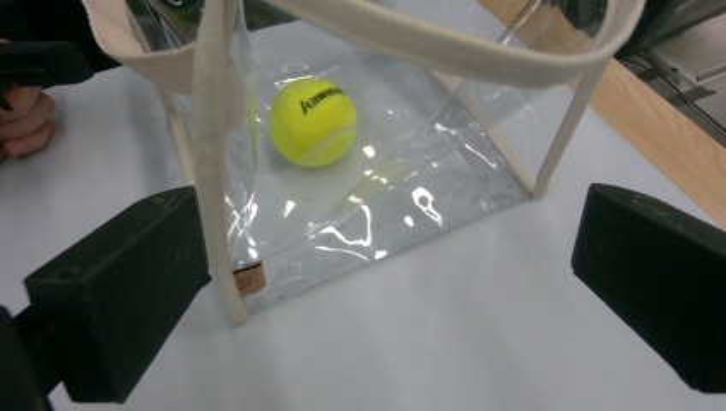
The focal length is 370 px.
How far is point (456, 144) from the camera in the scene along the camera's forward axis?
32.1 centimetres

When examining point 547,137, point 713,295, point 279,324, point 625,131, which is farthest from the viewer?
point 625,131

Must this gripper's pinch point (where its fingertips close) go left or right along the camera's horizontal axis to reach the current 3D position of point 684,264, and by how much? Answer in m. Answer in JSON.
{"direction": "right", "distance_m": 0.048}

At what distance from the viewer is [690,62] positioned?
4.278 feet

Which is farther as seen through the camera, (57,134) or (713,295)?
(57,134)

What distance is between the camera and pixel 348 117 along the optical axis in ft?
0.89

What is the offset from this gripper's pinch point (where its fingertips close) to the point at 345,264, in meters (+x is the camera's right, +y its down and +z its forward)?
(-0.021, 0.036, 0.154)

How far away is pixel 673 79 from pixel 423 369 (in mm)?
1591

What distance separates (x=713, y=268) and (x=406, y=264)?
0.693ft

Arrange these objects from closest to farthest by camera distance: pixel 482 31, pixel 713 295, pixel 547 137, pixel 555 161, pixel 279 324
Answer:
1. pixel 713 295
2. pixel 279 324
3. pixel 555 161
4. pixel 547 137
5. pixel 482 31

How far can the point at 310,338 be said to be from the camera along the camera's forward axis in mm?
242

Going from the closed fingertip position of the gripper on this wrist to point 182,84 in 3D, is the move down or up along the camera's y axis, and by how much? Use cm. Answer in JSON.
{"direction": "up", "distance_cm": 5.5}

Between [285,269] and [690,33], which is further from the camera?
[690,33]

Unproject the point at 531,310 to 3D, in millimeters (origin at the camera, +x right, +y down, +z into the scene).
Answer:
(115, 72, 252)

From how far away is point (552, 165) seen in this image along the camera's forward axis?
0.27m

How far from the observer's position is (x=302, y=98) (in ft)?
0.85

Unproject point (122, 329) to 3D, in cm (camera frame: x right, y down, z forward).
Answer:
(-4.0, 2.1, 6.1)

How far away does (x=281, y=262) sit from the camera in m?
0.27

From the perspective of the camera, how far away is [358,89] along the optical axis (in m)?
0.35

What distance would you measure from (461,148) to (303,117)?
0.14 meters

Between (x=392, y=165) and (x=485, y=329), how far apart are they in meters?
0.14

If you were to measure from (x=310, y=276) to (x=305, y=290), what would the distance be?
10mm

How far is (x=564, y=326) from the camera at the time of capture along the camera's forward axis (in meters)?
0.25

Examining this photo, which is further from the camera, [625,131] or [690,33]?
[690,33]

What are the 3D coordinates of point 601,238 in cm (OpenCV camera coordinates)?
(5.2, 0.7, 8.1)

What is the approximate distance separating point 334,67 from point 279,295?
23.1 centimetres

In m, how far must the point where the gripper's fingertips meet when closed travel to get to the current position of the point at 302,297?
0.16
